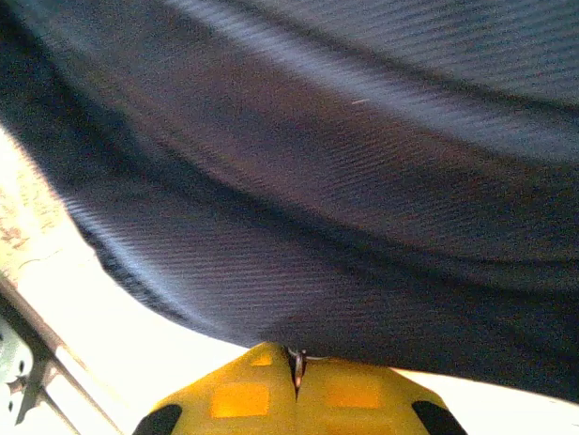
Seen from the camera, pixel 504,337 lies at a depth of 0.089 m.
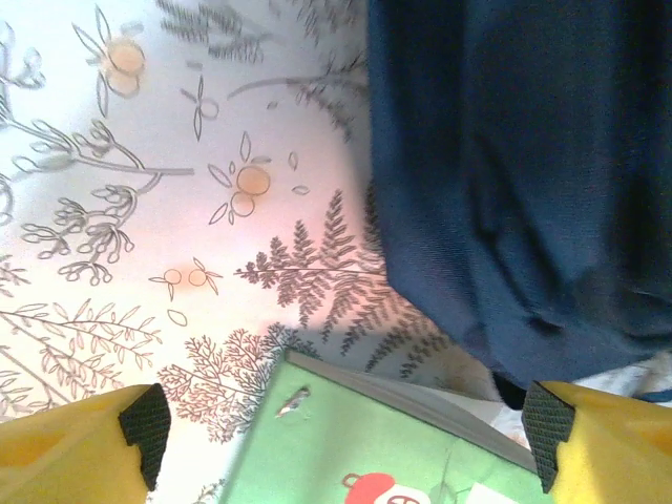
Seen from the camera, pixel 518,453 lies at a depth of 0.157 m.
